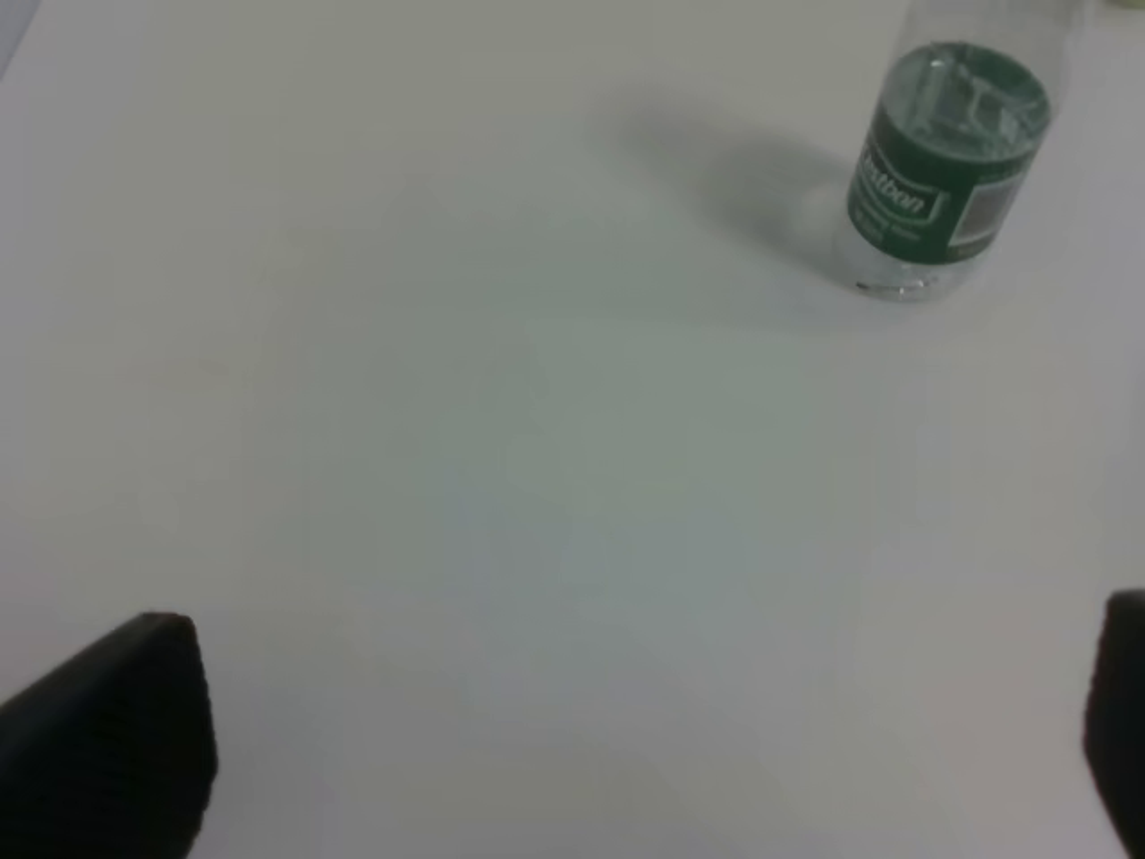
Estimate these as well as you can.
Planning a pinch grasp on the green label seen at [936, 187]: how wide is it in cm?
~5.3 cm.
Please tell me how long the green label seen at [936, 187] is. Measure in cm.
~8.0 cm.
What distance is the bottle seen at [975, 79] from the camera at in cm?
~34.0 cm.
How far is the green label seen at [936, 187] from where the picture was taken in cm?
~36.6 cm.
